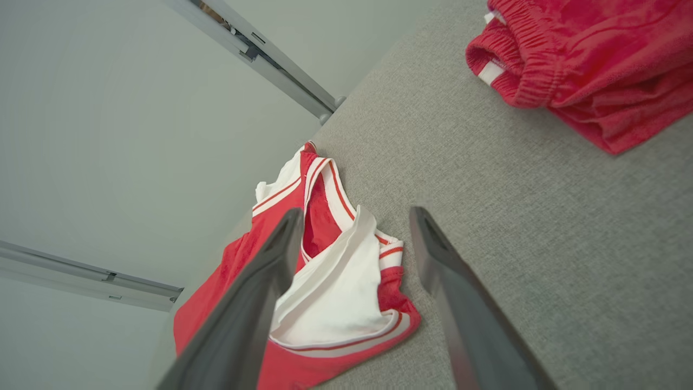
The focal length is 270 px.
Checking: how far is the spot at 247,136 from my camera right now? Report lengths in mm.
About 795 millimeters from the camera.

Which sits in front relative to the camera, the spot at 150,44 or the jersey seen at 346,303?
Going with the jersey seen at 346,303.

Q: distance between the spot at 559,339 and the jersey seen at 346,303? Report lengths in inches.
The distance is about 4.7 inches.

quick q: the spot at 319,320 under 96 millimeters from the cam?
Nope.

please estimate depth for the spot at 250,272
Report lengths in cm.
It's about 7.6 centimeters away.

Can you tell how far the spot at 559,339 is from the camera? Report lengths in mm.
123 millimeters.

